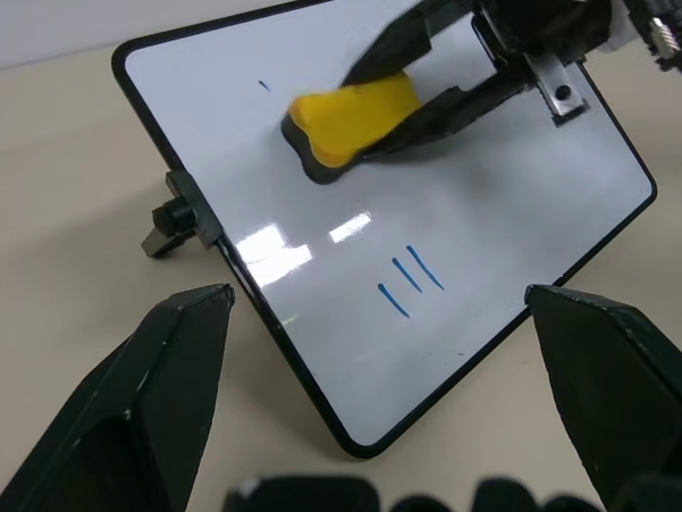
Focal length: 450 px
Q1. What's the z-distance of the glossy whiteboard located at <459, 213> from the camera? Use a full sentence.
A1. The glossy whiteboard located at <459, 213> lies at roughly 9.0 inches from the camera.

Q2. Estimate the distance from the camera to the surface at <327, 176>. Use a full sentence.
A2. The picture puts the surface at <327, 176> at a depth of 7.9 inches.

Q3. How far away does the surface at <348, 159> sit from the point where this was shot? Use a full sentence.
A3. Measured from the camera, the surface at <348, 159> is 8.0 inches away.

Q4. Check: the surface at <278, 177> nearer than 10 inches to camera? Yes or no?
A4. yes

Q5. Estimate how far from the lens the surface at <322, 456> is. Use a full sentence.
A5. In camera coordinates, the surface at <322, 456> has a depth of 7.3 inches.

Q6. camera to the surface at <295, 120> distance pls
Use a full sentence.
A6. The depth of the surface at <295, 120> is 7.7 inches.

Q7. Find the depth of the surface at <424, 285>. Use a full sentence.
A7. The distance between the camera and the surface at <424, 285> comes out to 8.3 inches.

